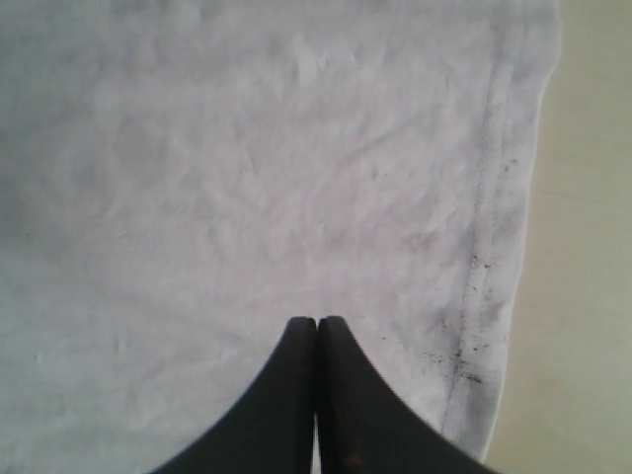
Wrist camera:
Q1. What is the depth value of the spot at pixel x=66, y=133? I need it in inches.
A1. About 7.8 in

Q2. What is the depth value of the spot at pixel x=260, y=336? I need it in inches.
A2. About 8.1 in

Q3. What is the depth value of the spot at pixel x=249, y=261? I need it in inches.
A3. About 7.9 in

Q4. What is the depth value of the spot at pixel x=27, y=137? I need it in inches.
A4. About 7.8 in

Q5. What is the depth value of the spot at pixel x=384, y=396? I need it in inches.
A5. About 3.2 in

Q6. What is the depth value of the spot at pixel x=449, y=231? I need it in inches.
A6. About 7.8 in

